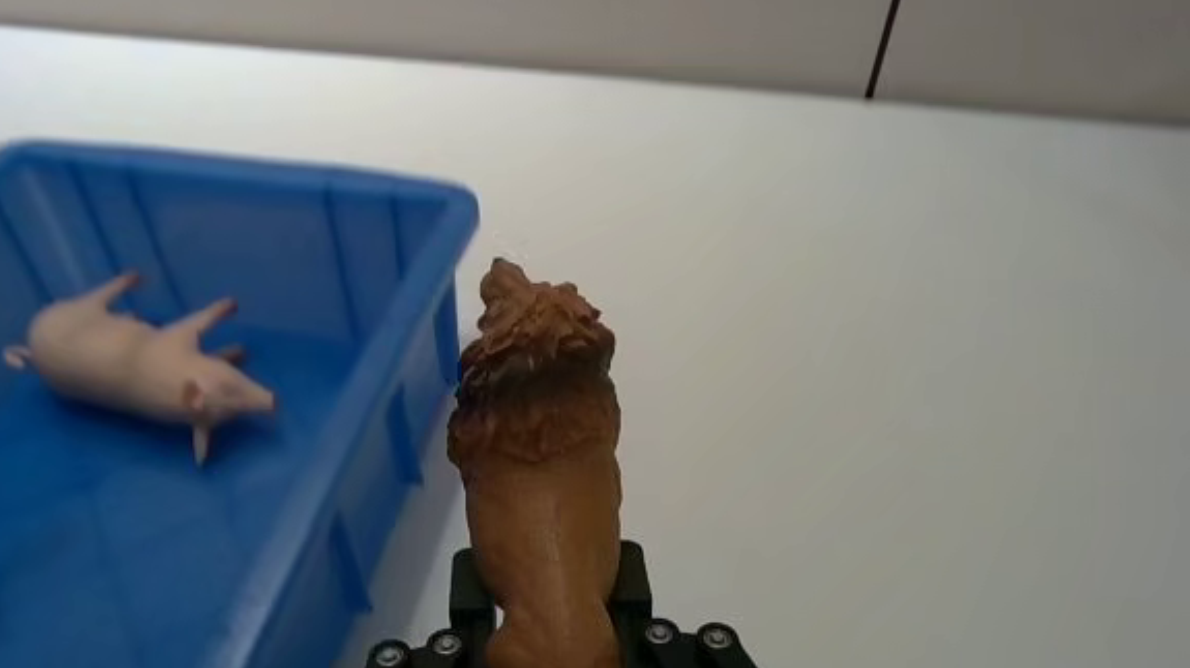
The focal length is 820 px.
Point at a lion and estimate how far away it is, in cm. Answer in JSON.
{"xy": [532, 424], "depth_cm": 15.4}
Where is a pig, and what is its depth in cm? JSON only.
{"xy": [125, 358], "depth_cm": 26.9}
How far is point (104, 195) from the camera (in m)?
0.29
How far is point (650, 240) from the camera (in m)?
0.37
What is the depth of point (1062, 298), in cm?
33.5
